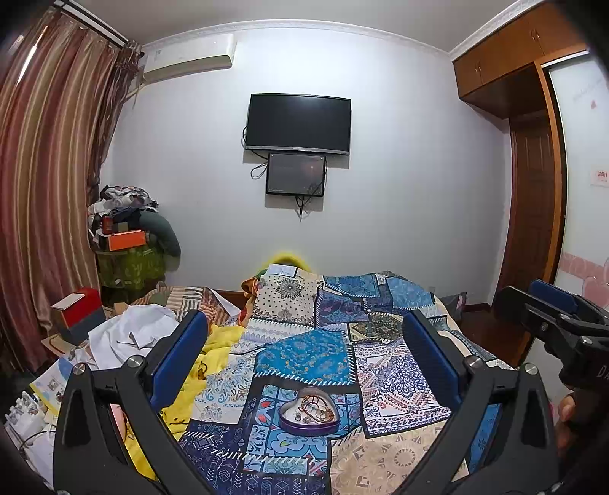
Input: what is distance of the patchwork bedspread @ [305, 354] to the camera
[cm] No need to be exact. Format: JSON
Output: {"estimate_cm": 52}
Input: Quick one: depth of point [113, 295] in cm? No need to be exact. Format: JSON
Output: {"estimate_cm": 129}
Input: Which of point [247, 200] and the purple heart-shaped box @ [309, 411] is at the front, depth-wise? Format: JSON
Output: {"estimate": "purple heart-shaped box @ [309, 411]"}
Input: What is the distance between the camera and the TV @ [299, 124] in cm? No need to be exact. Format: JSON
Output: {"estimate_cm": 149}
Input: So is point [332, 283] further from the camera than 60 cm, would you say? Format: JSON
Output: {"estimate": true}
Input: Length of the straight line joining the TV @ [299, 124] and the purple heart-shaped box @ [309, 411] in cm? No need to be exact. Format: JSON
Output: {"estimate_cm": 163}
Input: Pick the farther one: point [151, 149] or point [373, 413]. Format: JSON
Output: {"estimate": "point [151, 149]"}
